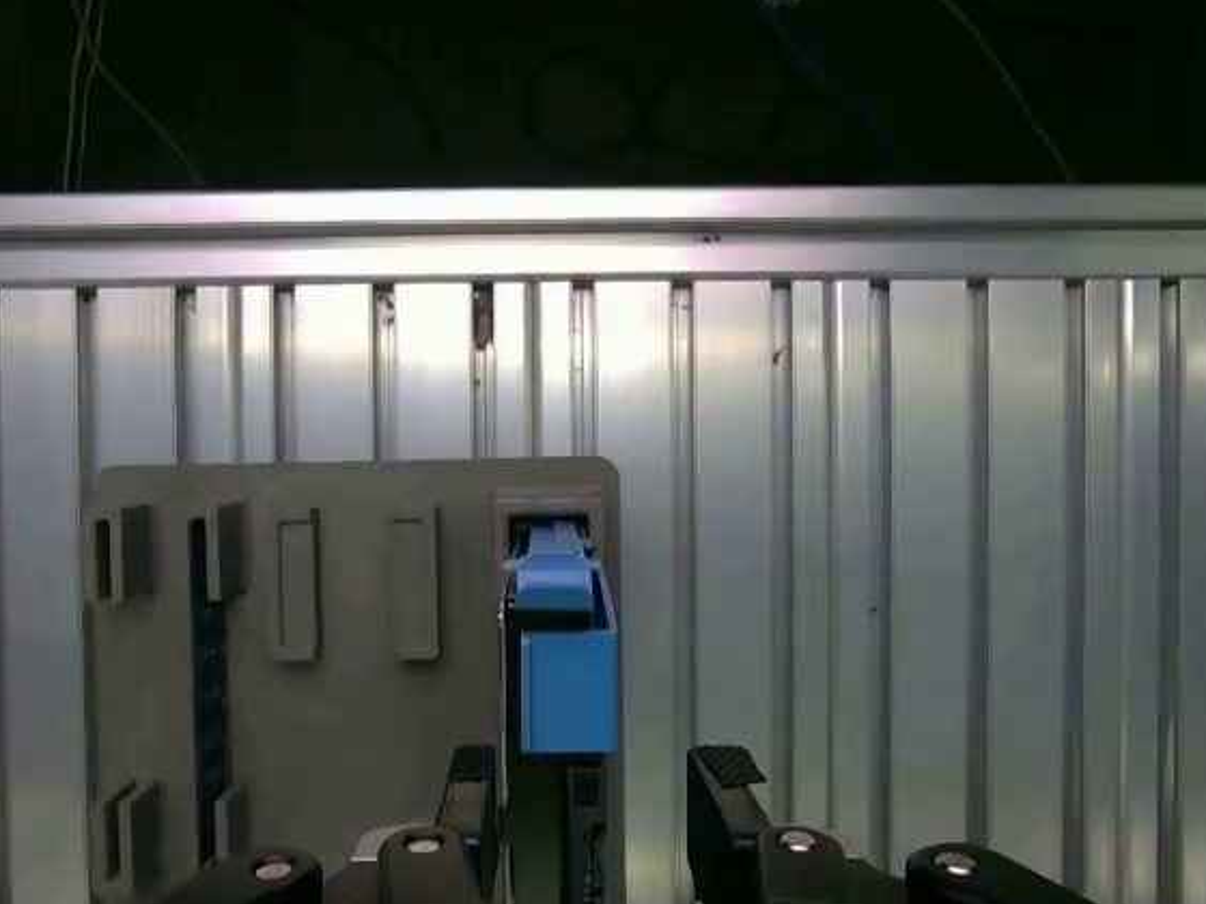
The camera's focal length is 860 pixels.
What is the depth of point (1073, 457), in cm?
34.6
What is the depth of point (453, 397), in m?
0.343
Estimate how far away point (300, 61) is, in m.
1.164
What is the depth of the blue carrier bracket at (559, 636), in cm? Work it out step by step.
True size ~ 2.1 cm
Edges: (519, 639), (616, 634)
Size in pixels = sqrt((616 - 519)**2 + (639 - 634)**2) = 97 px
Depth = focal length * true size / size in pixels = 860 * 2.1 / 97 = 18.6 cm
